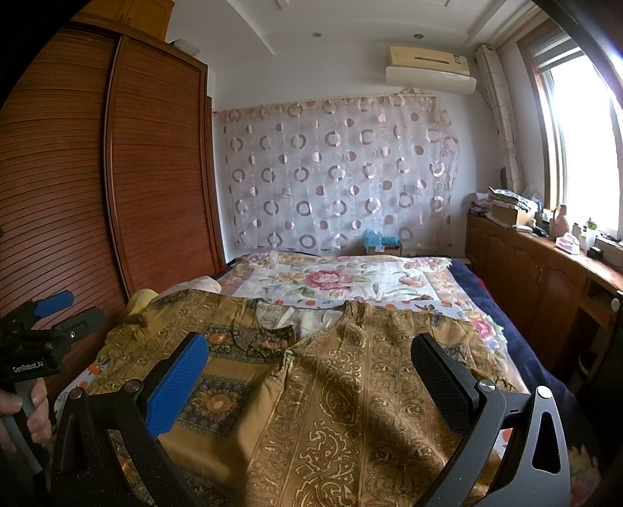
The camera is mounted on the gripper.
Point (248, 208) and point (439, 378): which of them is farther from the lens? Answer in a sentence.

The more distant is point (248, 208).

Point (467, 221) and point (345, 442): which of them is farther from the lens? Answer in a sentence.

The more distant is point (467, 221).

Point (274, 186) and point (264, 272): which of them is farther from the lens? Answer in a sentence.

The more distant is point (274, 186).

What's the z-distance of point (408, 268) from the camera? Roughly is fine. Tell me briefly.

1.3 metres, roughly.

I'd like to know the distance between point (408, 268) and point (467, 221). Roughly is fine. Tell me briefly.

Estimated: 1.1 metres.

